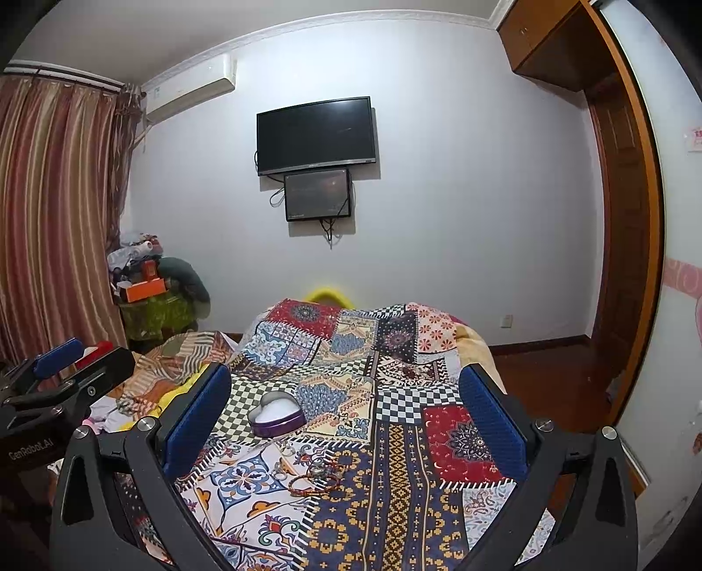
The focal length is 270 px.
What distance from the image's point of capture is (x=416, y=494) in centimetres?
25.2

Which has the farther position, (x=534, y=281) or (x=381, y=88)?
(x=534, y=281)

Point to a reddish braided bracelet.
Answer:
(314, 481)

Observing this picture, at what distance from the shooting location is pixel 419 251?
5.211 ft

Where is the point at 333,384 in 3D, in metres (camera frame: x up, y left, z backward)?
(-0.206, 0.019, -0.569)

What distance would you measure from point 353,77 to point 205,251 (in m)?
1.566

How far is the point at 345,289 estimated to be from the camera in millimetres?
1712

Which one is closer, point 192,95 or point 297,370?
point 297,370

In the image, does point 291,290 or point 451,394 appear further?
point 291,290

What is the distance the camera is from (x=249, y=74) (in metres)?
1.401

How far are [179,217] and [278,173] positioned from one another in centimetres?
87.7

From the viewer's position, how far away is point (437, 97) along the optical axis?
51.56 inches

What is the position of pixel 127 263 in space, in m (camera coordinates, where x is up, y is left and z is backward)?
(0.196, 1.542, -1.496)

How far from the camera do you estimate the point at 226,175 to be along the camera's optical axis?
1.612 meters

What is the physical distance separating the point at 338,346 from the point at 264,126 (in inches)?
55.90

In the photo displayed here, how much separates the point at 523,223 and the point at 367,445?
1.697m

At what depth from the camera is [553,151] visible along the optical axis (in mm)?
1254

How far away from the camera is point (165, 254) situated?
5.944 feet
